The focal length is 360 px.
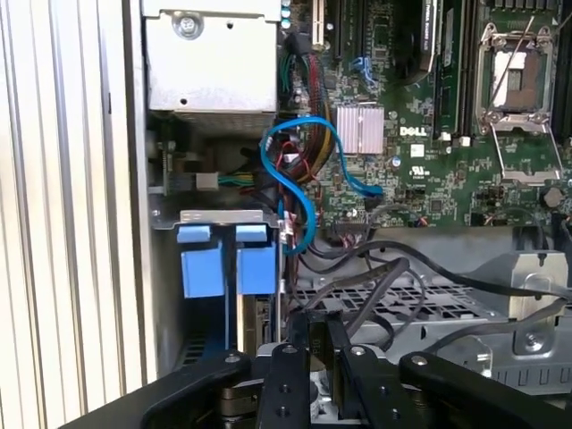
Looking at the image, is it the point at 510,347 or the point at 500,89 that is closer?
the point at 510,347

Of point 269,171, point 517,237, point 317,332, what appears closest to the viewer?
point 317,332

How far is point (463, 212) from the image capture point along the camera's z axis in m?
0.356

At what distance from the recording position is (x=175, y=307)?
0.246 metres

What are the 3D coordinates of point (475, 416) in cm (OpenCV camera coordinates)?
(4.7, 4.9, 8.7)

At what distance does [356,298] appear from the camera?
32.8cm

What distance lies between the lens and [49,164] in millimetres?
311

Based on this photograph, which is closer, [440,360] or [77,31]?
[440,360]

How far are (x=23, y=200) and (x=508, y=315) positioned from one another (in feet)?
1.399

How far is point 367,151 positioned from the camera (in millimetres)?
324

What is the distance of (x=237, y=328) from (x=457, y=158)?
0.269 meters

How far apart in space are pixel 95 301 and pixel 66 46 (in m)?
0.230

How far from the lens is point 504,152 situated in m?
0.351

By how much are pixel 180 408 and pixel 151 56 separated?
0.153m

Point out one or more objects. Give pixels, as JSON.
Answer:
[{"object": "black disk wire", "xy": [380, 281]}, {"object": "blue cable", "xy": [306, 202]}]

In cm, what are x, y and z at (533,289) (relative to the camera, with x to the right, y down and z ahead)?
(19.8, 5.6, 28.0)

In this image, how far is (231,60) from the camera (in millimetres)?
173

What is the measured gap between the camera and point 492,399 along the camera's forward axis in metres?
0.084
